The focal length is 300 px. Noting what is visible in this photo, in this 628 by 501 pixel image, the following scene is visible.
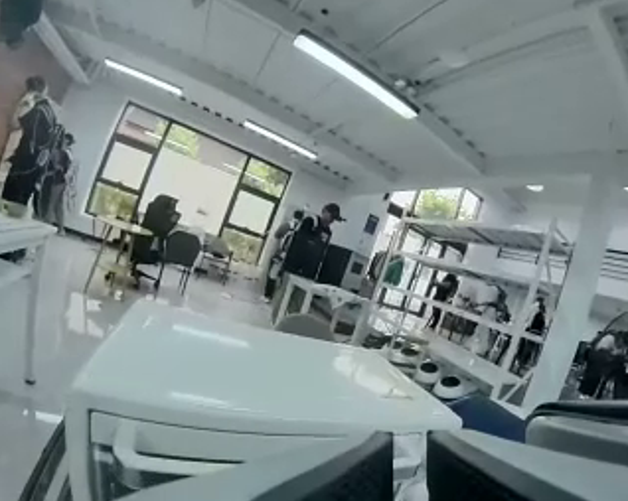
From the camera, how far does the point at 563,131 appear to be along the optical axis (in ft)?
6.490

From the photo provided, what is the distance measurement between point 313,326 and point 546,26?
7.294 ft

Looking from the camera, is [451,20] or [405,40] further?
[405,40]

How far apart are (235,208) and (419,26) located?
3758 mm

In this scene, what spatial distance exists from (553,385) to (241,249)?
4.652 metres

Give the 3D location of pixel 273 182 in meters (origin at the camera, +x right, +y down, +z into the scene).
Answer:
(-0.676, -1.109, 5.032)

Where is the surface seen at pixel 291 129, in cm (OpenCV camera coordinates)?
(-37.2, -173.0, 429.9)

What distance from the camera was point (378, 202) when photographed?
208.98 inches

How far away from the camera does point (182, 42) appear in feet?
10.858

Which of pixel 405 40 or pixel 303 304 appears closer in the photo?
pixel 405 40

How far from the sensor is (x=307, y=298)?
298.7 centimetres

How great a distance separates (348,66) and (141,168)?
13.930 ft

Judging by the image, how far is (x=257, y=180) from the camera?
497.8cm

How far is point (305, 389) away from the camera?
316 mm

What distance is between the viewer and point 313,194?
524.1cm

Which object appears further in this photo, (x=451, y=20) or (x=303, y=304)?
(x=303, y=304)

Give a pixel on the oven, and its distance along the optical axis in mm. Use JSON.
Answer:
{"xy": [241, 379], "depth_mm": 300}

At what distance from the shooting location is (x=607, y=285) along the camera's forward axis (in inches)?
197.12
